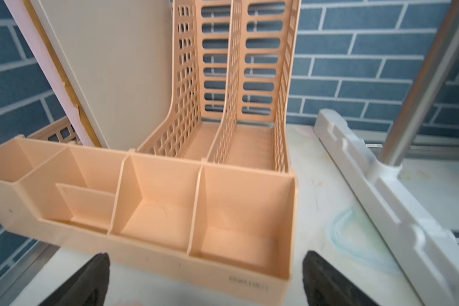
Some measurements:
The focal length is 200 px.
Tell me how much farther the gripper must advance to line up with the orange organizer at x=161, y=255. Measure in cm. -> around 4.9 centimetres
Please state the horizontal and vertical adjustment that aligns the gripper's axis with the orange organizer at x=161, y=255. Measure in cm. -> 3.8 centimetres to the left / 7.0 centimetres down
